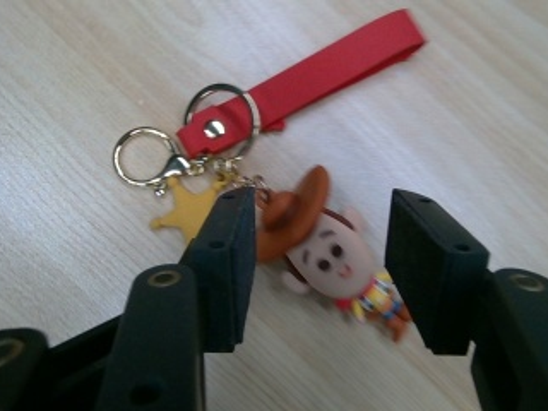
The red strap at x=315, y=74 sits 15 cm from the camera.
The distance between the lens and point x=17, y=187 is 14 cm.
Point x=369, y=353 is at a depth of 14 cm.
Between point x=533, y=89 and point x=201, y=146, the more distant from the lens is point x=533, y=89.
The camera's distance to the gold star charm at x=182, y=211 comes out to 14 cm.
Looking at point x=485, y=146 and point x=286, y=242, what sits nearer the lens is point x=286, y=242.
